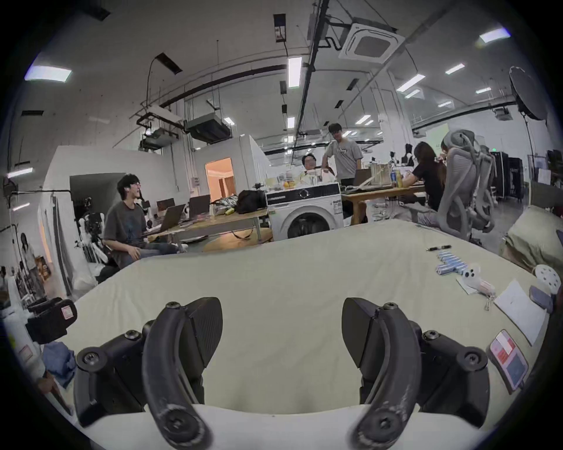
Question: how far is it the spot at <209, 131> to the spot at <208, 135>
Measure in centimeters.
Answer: About 22.1 centimeters.

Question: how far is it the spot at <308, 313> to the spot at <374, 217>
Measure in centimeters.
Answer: About 320.7 centimeters.

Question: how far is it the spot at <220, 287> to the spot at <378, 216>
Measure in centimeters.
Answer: About 339.6 centimeters.

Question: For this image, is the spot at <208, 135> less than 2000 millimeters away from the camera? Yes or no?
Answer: No.

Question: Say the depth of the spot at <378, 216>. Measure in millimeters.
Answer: About 3074 millimeters.

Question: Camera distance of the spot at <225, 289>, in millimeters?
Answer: About 529 millimeters.

